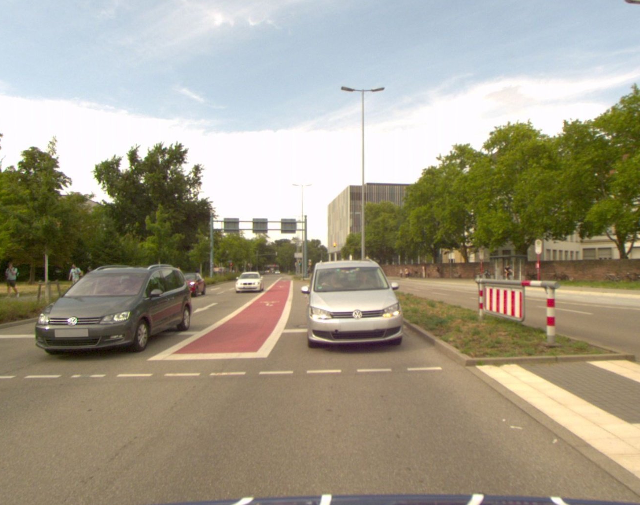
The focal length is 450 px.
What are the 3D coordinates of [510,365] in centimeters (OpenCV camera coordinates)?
(290, 172, 665)

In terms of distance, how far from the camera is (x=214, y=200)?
202ft

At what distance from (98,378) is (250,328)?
5705 millimetres

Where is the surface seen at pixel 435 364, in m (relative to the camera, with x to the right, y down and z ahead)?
(1.96, 1.90, 7.44)

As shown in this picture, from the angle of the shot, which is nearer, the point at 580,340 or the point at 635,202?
the point at 580,340

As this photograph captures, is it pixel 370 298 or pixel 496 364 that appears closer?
pixel 496 364

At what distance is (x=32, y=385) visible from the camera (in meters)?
6.81

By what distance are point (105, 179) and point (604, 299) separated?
54.1 m

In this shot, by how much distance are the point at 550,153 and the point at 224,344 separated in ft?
157

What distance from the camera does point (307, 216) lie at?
2081 inches

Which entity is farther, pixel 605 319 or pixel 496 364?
pixel 605 319

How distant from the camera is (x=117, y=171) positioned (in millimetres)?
57666

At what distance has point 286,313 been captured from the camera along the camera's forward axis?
16228 millimetres

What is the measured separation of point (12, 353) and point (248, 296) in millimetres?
17756

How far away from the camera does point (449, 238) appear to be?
5520cm

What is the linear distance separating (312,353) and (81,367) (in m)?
4.12

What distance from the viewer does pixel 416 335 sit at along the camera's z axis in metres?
9.74

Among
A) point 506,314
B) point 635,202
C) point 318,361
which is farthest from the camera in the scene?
point 635,202

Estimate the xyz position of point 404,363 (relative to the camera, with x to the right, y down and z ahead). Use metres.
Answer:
(1.47, 1.92, 7.58)

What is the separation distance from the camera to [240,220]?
5208cm

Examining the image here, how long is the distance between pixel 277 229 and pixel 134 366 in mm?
44578

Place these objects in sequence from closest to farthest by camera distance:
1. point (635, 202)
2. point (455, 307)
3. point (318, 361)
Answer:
1. point (318, 361)
2. point (455, 307)
3. point (635, 202)

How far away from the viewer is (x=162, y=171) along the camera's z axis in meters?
59.5
